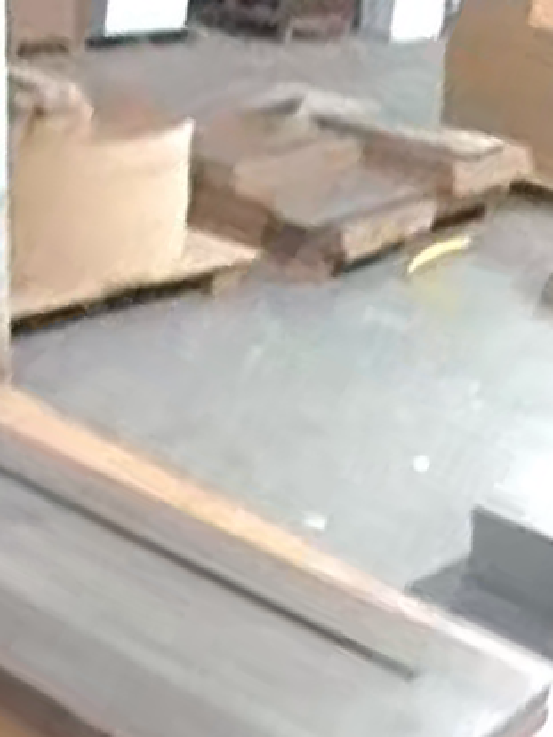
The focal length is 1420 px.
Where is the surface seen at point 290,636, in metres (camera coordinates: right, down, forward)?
(0.011, 0.210, 1.096)

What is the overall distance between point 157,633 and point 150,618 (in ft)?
0.07

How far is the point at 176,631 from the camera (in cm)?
109.5

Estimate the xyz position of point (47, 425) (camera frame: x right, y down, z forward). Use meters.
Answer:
(-0.259, 0.065, 1.593)

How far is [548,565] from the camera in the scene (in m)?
2.74

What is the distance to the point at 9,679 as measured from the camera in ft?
3.46

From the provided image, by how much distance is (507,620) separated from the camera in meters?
2.76

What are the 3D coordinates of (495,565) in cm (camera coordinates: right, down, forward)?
(42.9, 38.9, 278.2)

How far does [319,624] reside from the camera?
1.12 m

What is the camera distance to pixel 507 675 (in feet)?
3.52

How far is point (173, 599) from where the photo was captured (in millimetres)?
1134

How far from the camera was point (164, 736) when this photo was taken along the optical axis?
3.275 ft

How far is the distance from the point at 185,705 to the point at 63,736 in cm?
9.2

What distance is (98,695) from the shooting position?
3.393 ft
